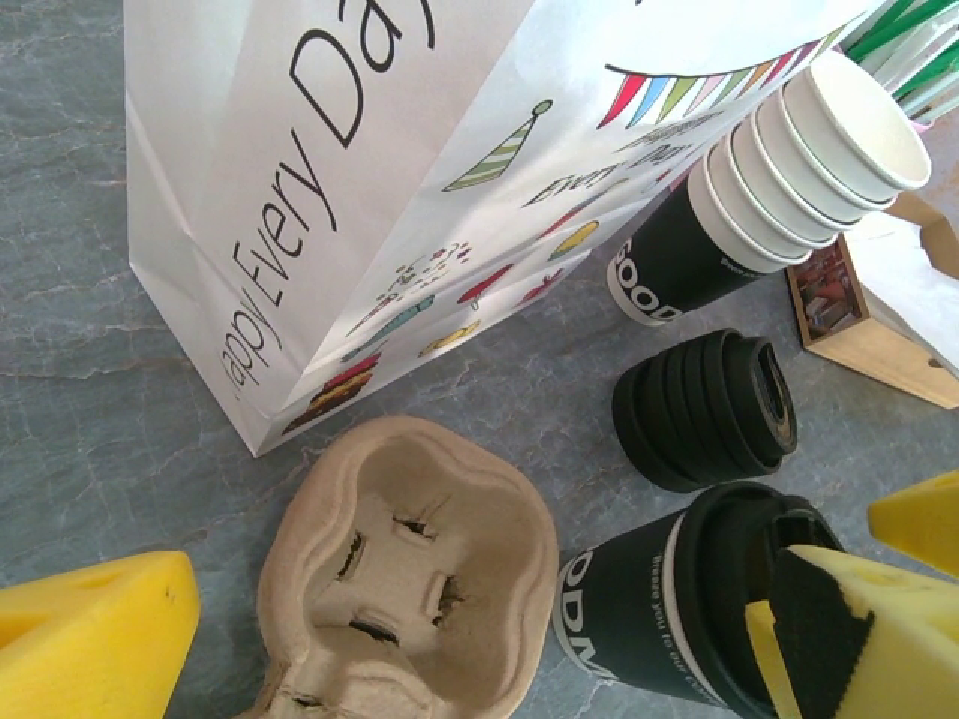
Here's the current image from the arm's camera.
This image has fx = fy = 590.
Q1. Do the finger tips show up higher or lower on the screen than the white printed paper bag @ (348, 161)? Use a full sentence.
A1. In the photo, the finger tips appear lower than the white printed paper bag @ (348, 161).

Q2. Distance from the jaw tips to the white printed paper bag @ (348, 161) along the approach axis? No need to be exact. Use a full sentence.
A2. Along the tool axis, the white printed paper bag @ (348, 161) sits beyond the tool tip by 5 cm.

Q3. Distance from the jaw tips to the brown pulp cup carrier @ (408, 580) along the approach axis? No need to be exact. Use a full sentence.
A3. Along the tool axis, the brown pulp cup carrier @ (408, 580) sits beyond the tool tip by 12 cm.

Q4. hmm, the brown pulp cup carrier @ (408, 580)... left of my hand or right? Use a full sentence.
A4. To center on the brown pulp cup carrier @ (408, 580), the arm must translate left.

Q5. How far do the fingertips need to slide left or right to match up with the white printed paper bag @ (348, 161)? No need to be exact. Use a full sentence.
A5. Measured sideways from the fingers, the position of the white printed paper bag @ (348, 161) is 3 cm left.

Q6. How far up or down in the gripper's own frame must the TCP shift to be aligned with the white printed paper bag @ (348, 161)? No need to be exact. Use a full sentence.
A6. The gripper's vertical error to the white printed paper bag @ (348, 161), expressed in its own frame, is 6 cm up.

